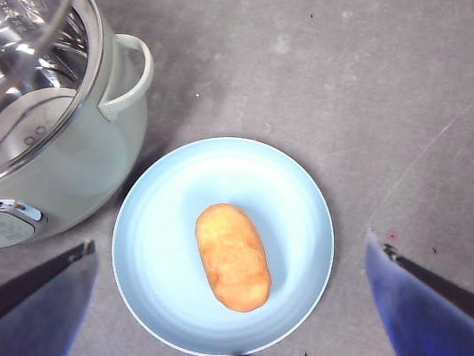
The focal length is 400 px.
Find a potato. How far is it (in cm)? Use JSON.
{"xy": [231, 250], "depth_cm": 32.2}
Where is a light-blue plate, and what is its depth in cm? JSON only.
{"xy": [164, 288], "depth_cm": 36.7}
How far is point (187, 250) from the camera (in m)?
0.380
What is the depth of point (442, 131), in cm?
40.8
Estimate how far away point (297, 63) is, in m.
0.457
